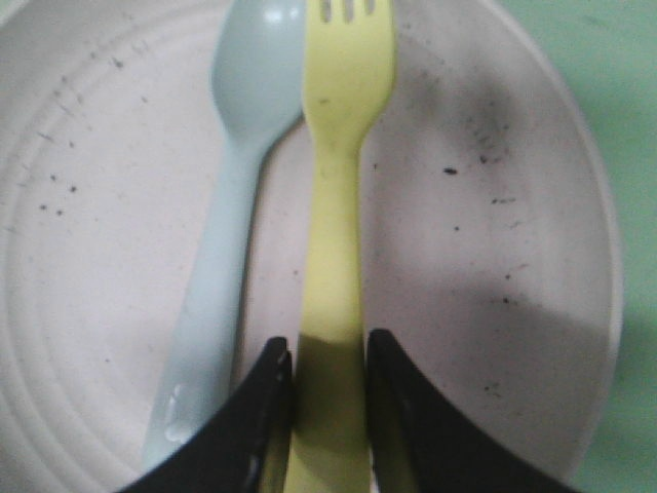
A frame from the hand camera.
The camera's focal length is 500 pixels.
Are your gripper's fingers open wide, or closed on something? Closed on something
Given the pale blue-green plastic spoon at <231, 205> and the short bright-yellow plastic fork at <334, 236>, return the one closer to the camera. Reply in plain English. In the depth comparison of the pale blue-green plastic spoon at <231, 205> and the short bright-yellow plastic fork at <334, 236>, the closer one is the short bright-yellow plastic fork.
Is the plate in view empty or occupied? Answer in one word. Occupied
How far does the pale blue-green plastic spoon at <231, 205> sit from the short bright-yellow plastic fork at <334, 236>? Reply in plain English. The real-world distance between the short bright-yellow plastic fork at <334, 236> and the pale blue-green plastic spoon at <231, 205> is approximately 2.2 inches.
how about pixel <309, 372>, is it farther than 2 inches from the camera yep
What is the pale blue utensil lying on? The pale blue spoon is lying on the speckled plate.
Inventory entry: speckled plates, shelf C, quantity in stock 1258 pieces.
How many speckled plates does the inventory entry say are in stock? The entry says 1258 pieces are in stock.
